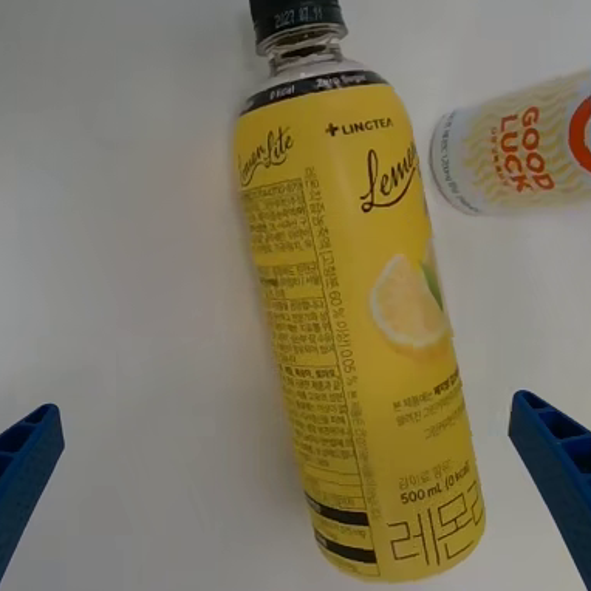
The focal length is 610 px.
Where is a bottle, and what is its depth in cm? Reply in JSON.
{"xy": [344, 333], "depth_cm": 19.0}
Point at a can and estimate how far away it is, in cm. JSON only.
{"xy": [553, 147], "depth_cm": 22.2}
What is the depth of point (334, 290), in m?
0.189
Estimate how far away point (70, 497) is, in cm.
20.3
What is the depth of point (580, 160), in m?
0.215
